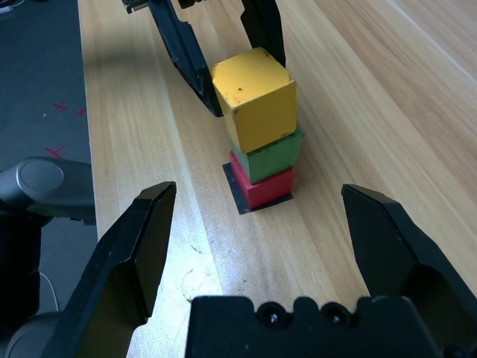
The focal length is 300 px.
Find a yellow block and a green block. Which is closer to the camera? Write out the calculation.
Yellow block: pixel (256, 89), depth ≈ 16.1 cm
Green block: pixel (276, 156), depth ≈ 20.6 cm
Comparison: 16.1 < 20.6
Closer to the camera: yellow block
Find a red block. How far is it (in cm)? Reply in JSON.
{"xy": [276, 186], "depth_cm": 23.9}
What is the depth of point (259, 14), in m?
0.17
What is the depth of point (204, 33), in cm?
38.0
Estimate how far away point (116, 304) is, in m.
0.08
